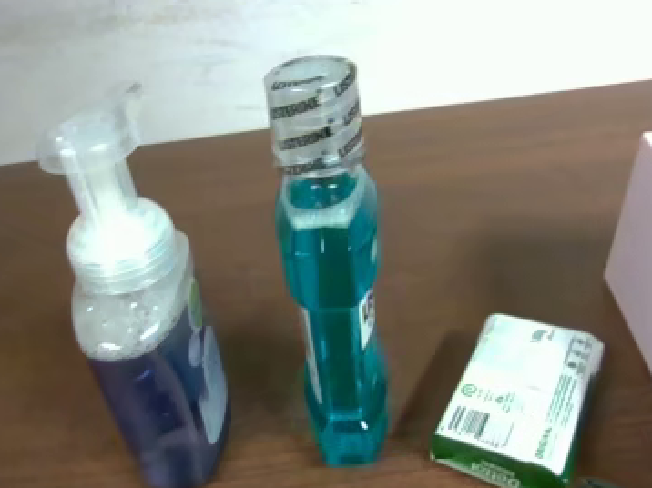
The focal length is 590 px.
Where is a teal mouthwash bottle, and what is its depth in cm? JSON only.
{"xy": [328, 195], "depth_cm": 20.0}
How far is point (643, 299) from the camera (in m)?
0.306
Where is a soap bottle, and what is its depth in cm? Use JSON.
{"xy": [146, 334], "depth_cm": 22.0}
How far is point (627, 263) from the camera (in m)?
0.327
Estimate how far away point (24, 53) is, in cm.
54.9
